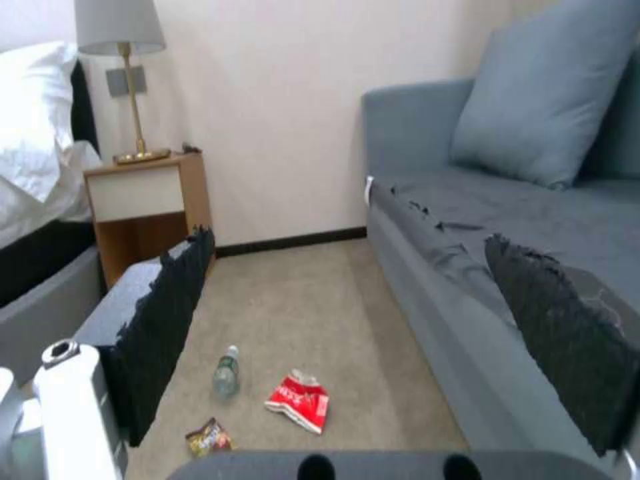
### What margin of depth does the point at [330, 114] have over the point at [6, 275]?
Around 0.68 m.

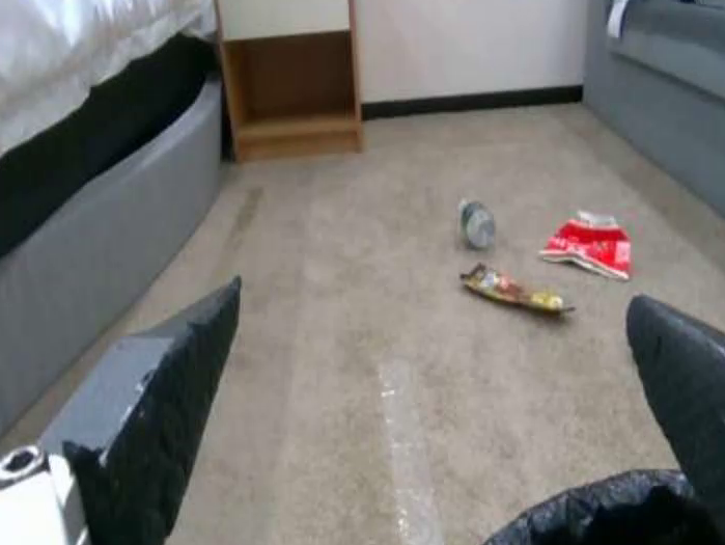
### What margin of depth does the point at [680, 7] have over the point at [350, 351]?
Around 0.35 m.

